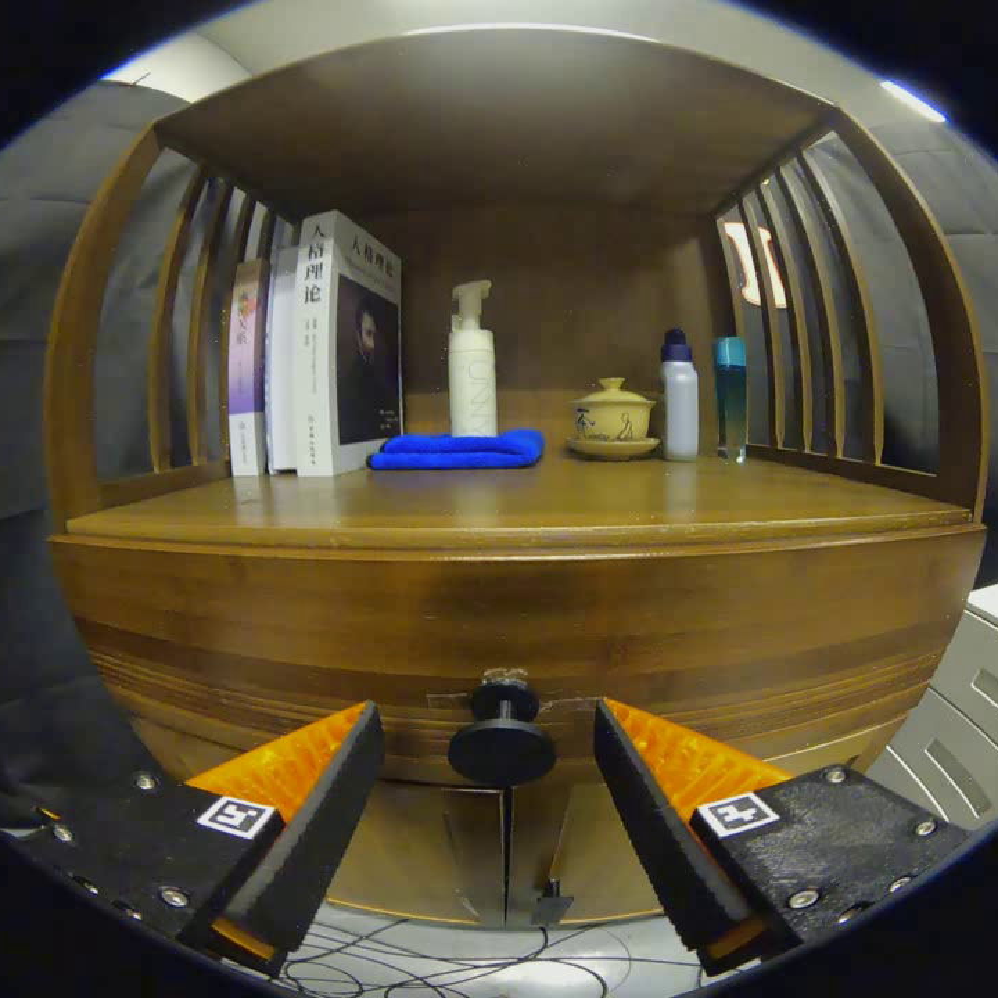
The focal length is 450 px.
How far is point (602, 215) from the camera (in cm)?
42.5
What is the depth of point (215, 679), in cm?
18.4
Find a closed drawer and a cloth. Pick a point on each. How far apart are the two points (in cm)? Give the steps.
Closed drawer: pixel (516, 617), depth ≈ 16.4 cm
Cloth: pixel (458, 449), depth ≈ 35.5 cm
Offset in the image plane ≈ 10.9 cm
Depth offset = 35.5 − 16.4 = 19.1 cm
Straight-line distance = √(offset in the image plane² + depth offset²) = √(10.9² + 19.1²) = 22.0 cm
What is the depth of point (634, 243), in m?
0.432
